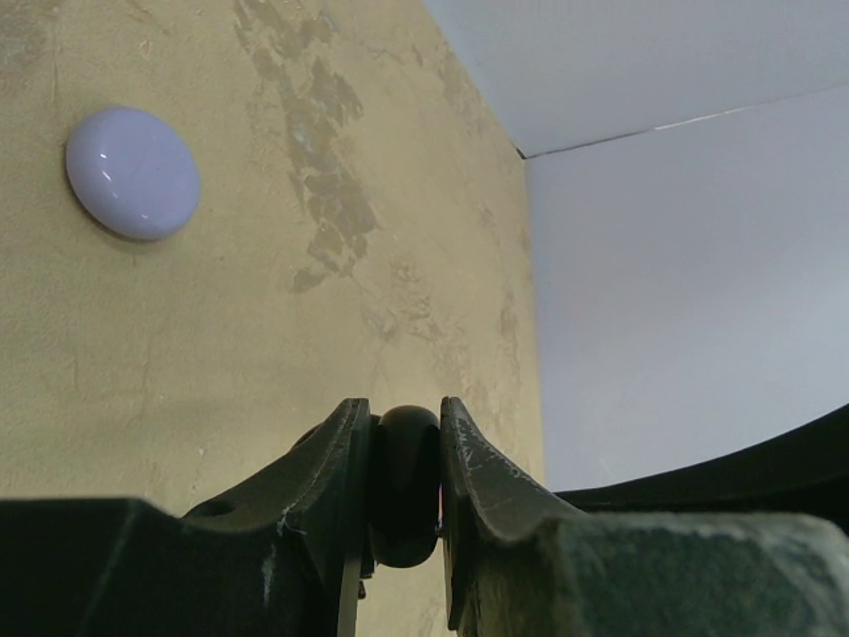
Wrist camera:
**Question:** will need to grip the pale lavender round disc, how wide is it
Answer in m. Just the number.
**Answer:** 0.047

